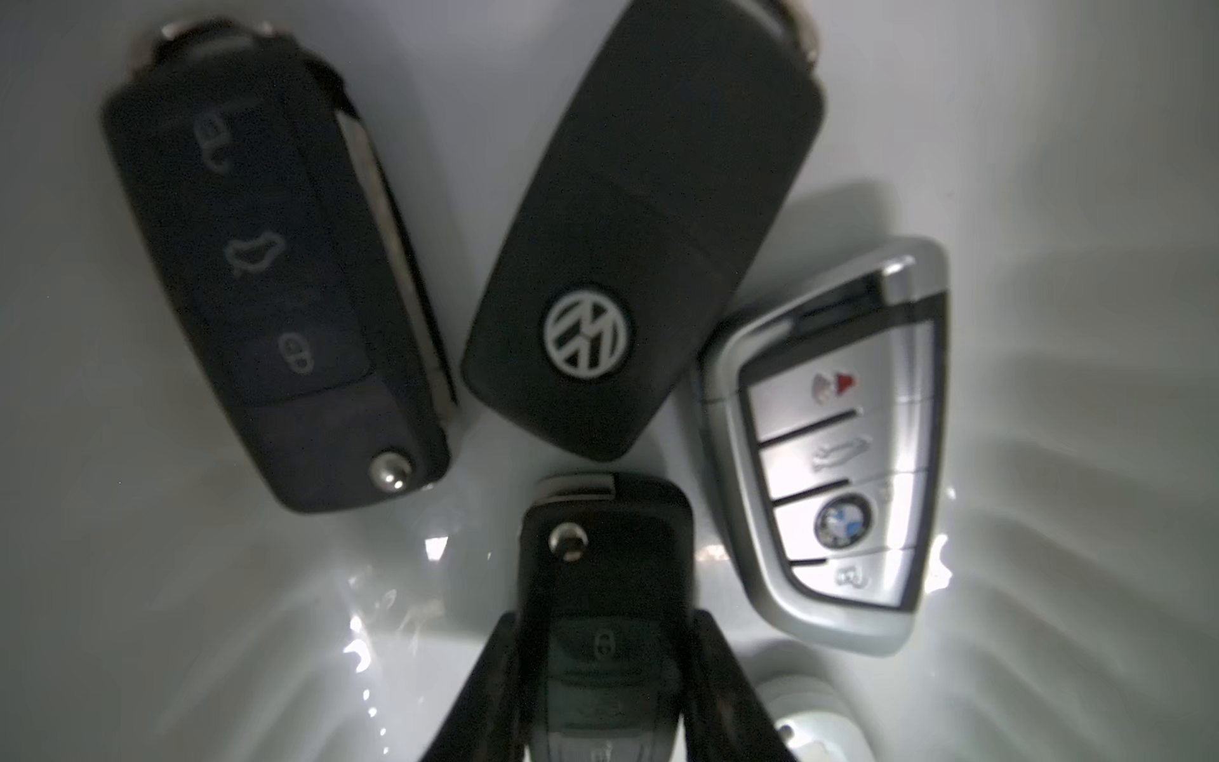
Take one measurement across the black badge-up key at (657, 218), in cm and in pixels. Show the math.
Real span ~ 3.2 cm
Edge pixels: (541, 158), (750, 266)
Span in pixels = sqrt((750 - 541)**2 + (266 - 158)**2) = 235 px
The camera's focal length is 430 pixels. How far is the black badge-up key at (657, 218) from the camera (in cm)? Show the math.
Distance from the camera = focal length * real span / span in pixels = 430 * 3.2 / 235 = 5.9 cm
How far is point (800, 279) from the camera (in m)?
0.074
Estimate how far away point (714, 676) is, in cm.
7.2
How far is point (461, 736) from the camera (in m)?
0.062
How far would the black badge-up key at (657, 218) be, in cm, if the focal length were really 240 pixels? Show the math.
Distance from the camera = focal length * real span / span in pixels = 240 * 3.2 / 235 = 3.3 cm
